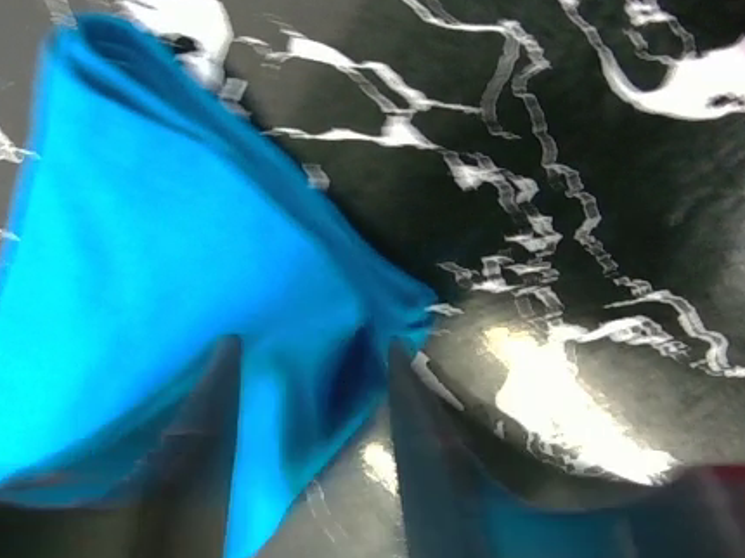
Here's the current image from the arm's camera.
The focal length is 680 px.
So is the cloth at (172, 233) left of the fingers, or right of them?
Left, judging by the image.

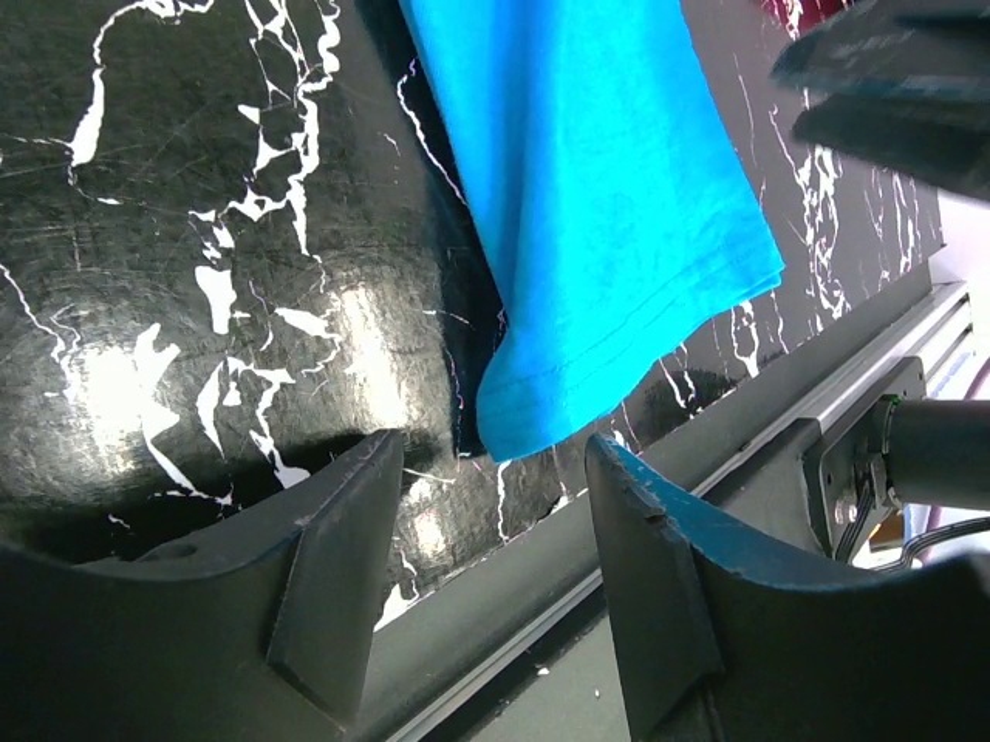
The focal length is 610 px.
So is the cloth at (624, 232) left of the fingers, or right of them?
Right, judging by the image.

